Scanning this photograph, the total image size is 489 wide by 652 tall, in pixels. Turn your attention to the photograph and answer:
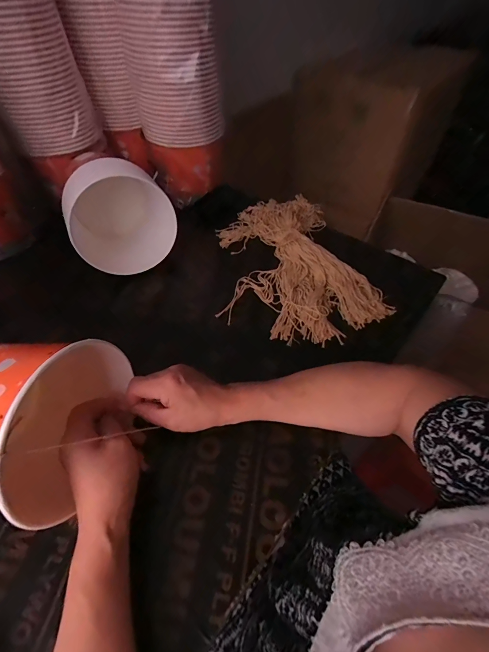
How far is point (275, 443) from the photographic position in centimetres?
36.0

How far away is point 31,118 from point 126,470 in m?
0.599

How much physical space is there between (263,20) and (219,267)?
0.620 m

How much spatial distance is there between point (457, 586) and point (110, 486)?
0.869 ft

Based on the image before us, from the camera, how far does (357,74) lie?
2.632 ft

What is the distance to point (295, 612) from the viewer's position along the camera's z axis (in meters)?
0.275

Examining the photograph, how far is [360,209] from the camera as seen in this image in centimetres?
111.8

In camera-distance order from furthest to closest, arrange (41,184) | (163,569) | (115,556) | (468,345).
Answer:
(468,345)
(41,184)
(163,569)
(115,556)

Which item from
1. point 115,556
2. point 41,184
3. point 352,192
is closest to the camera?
point 115,556

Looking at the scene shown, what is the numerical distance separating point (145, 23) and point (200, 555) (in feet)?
2.368

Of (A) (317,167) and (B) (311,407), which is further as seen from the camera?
(A) (317,167)

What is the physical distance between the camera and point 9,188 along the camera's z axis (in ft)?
1.829

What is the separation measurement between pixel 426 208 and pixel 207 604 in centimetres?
104.0

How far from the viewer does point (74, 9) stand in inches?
19.93

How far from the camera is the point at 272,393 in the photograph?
13.61 inches

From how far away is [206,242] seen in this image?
72.9 centimetres

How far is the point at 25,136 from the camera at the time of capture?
0.529 m

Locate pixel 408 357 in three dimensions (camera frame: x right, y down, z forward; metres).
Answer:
(0.430, 0.082, 0.799)

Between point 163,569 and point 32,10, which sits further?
point 32,10

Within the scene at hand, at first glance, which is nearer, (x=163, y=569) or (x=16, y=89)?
(x=163, y=569)

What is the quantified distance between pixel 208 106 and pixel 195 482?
0.604m

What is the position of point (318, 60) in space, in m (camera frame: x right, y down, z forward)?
(0.208, -0.743, 0.852)

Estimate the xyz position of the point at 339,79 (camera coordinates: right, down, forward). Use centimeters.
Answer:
(27.3, -70.4, 87.1)
